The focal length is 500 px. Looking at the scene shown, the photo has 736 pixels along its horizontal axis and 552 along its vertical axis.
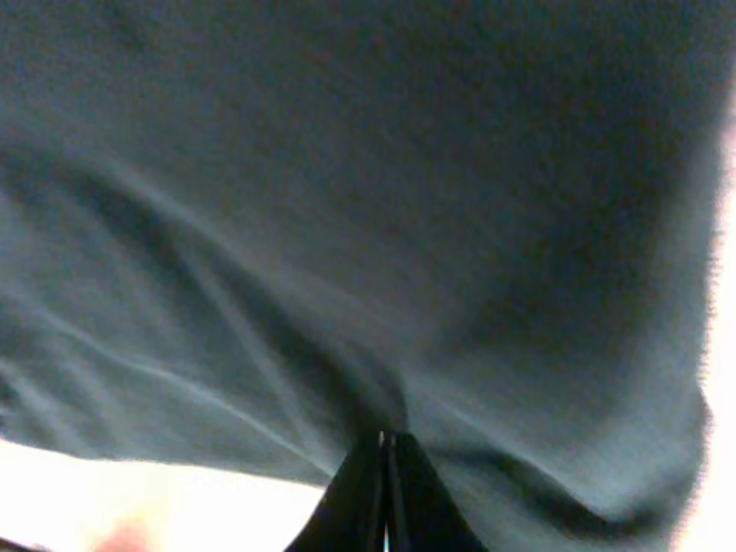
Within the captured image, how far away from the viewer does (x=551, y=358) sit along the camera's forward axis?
0.330 feet

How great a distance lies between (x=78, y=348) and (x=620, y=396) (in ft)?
0.527

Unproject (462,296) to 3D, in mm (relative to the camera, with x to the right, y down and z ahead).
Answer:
(19, 4, 100)

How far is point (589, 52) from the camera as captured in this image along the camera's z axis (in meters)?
0.072

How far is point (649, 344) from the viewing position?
9.4cm

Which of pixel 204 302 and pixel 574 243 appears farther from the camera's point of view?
pixel 204 302

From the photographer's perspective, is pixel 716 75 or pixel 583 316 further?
pixel 583 316

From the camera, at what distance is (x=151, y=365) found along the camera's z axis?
0.148 meters

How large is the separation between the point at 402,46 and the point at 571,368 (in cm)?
7.0

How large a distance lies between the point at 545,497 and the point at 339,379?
2.37 inches

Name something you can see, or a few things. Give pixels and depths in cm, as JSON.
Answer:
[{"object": "fabric", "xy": [358, 200], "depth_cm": 9.8}]

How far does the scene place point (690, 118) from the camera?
0.073 metres

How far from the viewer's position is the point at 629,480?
112mm

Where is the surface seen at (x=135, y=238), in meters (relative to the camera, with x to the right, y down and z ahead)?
(-0.059, -0.010, 0.127)

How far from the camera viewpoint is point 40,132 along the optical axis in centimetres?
11.9

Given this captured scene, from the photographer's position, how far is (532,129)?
81mm

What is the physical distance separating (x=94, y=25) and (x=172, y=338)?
77mm

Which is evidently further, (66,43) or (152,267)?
(152,267)
